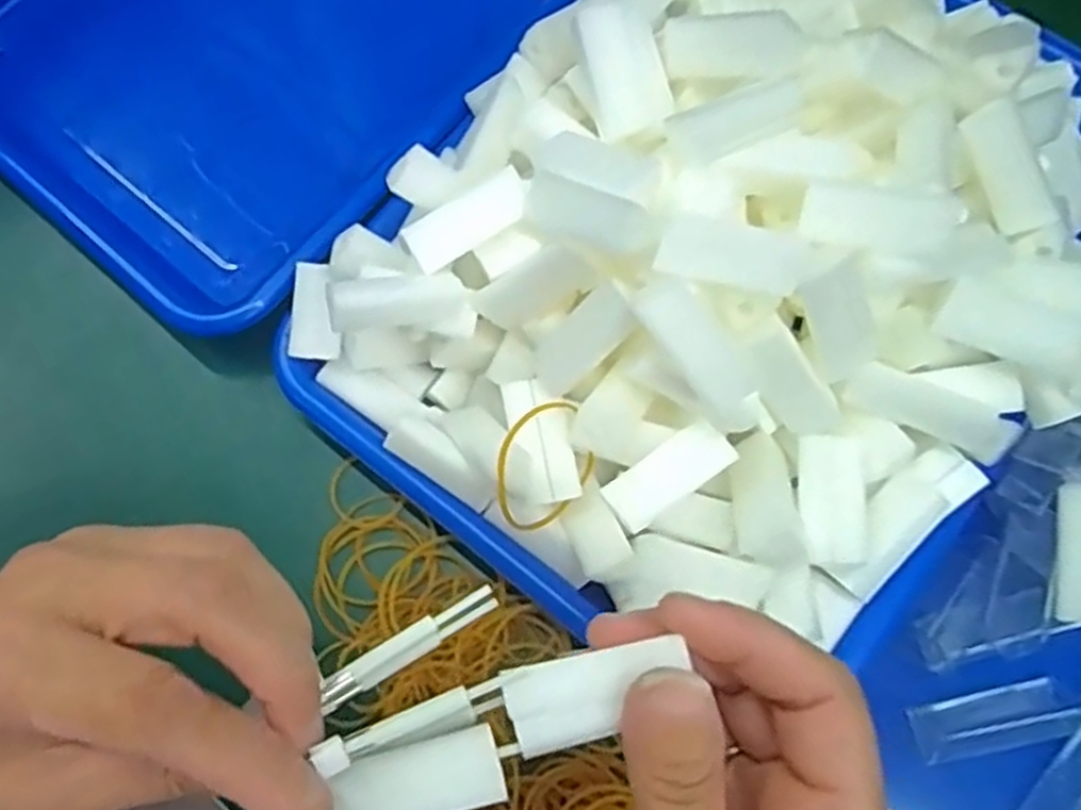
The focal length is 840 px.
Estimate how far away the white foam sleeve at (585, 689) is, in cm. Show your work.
Edge pixels: (508, 717), (692, 667)
True size ≈ 4.6 cm
Size in the image = √((692 − 508)² + (717 − 667)²) = 191 px
Depth = focal length × true size / size in the image = 840 × 4.6 / 191 = 20.2 cm
